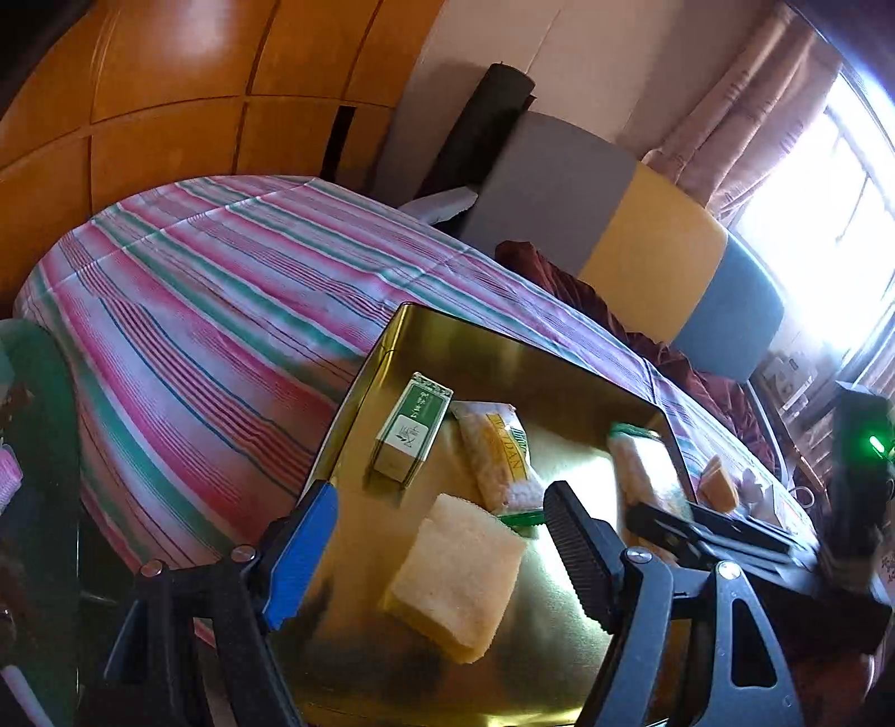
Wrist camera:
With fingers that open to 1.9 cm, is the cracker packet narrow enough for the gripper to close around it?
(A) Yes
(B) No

B

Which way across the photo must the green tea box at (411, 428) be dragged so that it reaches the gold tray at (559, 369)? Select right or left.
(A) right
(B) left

A

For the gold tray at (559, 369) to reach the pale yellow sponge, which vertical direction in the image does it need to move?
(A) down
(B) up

A

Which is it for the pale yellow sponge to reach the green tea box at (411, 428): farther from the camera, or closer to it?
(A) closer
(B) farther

B

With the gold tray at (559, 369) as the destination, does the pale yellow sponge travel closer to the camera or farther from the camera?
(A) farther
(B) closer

A

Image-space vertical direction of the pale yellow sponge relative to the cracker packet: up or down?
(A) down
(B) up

A

